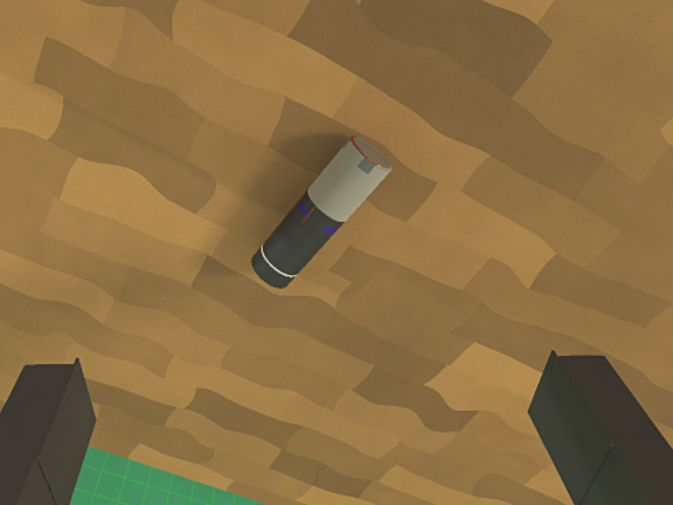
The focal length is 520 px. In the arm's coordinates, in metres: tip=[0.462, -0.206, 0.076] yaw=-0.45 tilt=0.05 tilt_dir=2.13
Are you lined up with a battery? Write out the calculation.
Battery: at (320, 212)
Going straight down, the gripper lands at: (309, 258)
Offset right in the picture ≈ 0.003 m
Offset up in the picture ≈ 0.017 m
Picture right, in the arm's axes = (cos(yaw), sin(yaw)) = (cos(-0.45), sin(-0.45)) = (0.900, -0.435)
Picture up, in the arm's axes = (-sin(yaw), cos(yaw)) = (0.435, 0.900)
Move = offset right × picture right + offset up × picture up = 0.003 × (0.900, -0.435) + 0.017 × (0.435, 0.900) = (0.010, 0.014) m
New position = tip + move = (0.462, -0.206) + (0.010, 0.014) = (0.472, -0.192) m
Length of the move = √(0.010² + 0.014²) = 0.017 m
Lined up (within 0.02 m)? 0.017 < 0.02, so yes
